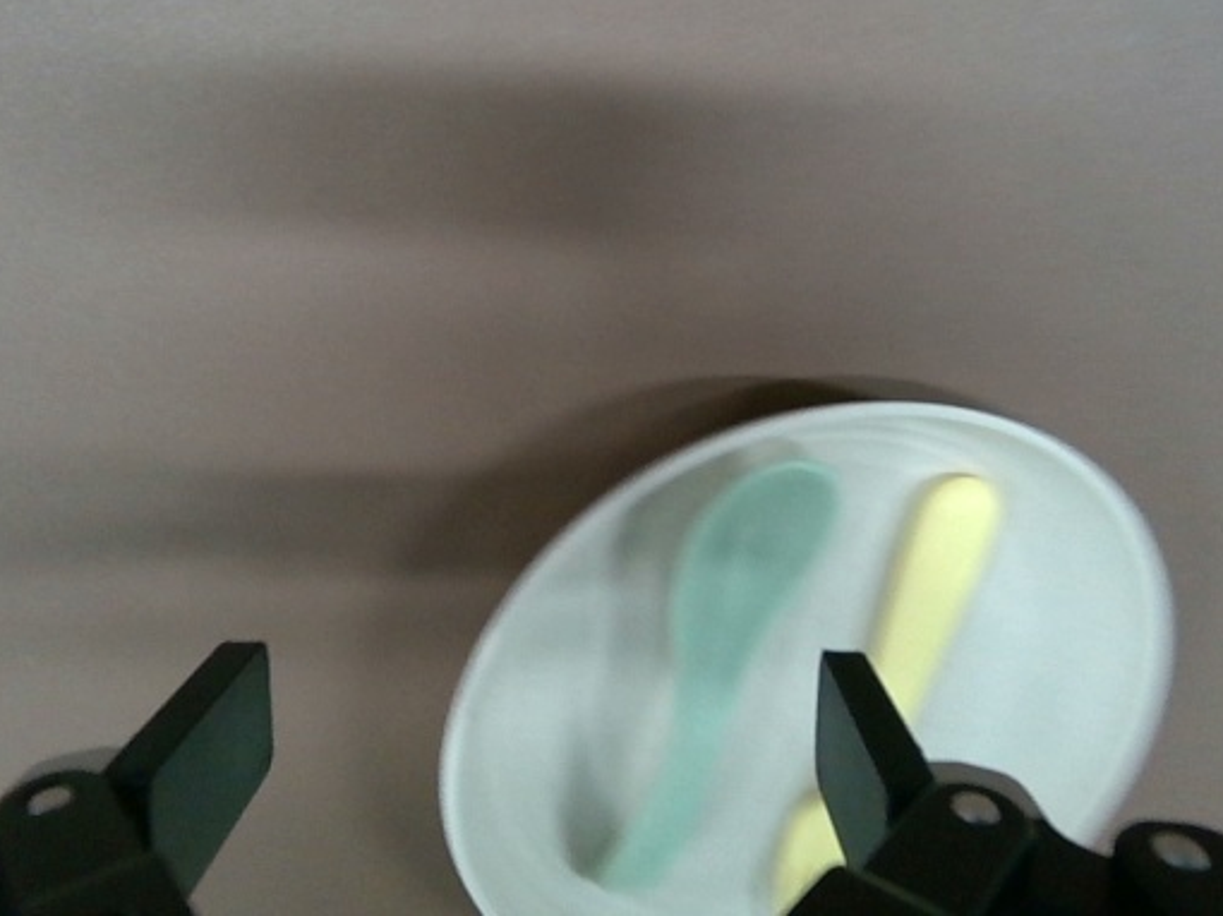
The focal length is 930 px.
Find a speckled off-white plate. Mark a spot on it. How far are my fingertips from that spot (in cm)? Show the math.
Where the fingertips would meet: pixel (546, 702), depth ≈ 16.4 cm
Speckled off-white plate: pixel (1046, 698), depth ≈ 27.8 cm
Ahead = object depth - fingertip depth = 27.8 - 16.4 = 11.4 cm
Right of the fingertips ≈ 14.4 cm
Down from the fingertips ≈ 4.3 cm
Total distance = √(ahead² + right² + down²) = √(11.4² + 14.4² + 4.3²) = 18.9 cm
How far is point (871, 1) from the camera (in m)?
0.209
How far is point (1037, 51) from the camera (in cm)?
22.1
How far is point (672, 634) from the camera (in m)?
0.243
